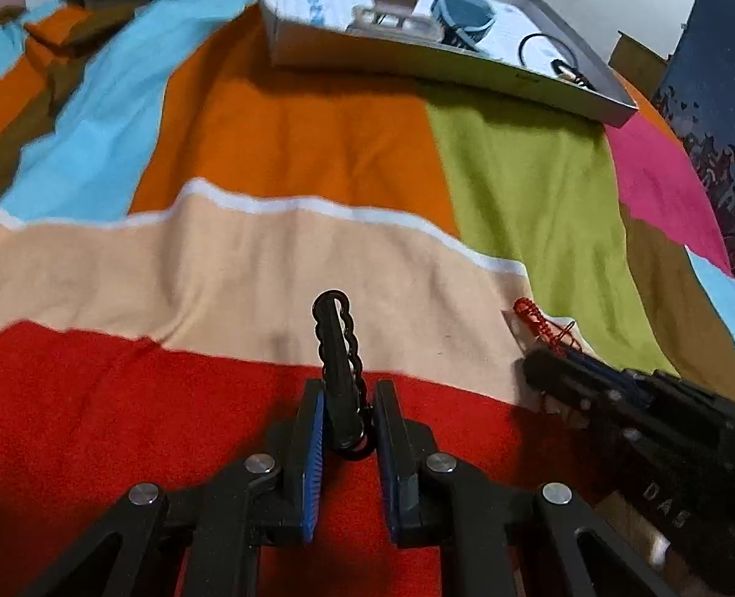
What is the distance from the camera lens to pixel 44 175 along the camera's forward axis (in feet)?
0.554

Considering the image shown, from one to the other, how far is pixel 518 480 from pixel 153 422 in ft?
0.472

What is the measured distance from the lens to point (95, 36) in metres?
0.369

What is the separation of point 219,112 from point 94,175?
9.0cm

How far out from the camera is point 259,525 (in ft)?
0.206

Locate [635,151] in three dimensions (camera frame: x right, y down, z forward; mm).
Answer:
(301, -161, 323)

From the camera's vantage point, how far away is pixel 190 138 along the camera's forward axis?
18.8cm

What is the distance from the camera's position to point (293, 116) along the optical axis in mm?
204

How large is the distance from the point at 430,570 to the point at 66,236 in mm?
222

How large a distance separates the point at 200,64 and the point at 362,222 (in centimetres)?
18.4

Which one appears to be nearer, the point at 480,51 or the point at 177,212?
the point at 177,212

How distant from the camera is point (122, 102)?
0.705 feet

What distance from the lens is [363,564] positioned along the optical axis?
10.4 cm

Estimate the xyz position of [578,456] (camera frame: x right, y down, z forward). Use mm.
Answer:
(102, 76, 152)

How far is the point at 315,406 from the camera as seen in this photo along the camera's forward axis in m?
0.101

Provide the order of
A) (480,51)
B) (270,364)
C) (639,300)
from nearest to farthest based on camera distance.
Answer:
(270,364) → (480,51) → (639,300)

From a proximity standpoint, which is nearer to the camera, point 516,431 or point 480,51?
point 516,431

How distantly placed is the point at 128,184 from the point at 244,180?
75mm

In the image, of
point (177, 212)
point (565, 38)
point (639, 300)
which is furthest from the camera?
point (565, 38)

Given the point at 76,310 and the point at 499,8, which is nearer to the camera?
the point at 76,310

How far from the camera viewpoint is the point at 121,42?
25.4 cm

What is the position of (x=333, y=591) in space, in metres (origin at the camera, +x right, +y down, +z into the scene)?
(-0.010, 0.095, 0.096)
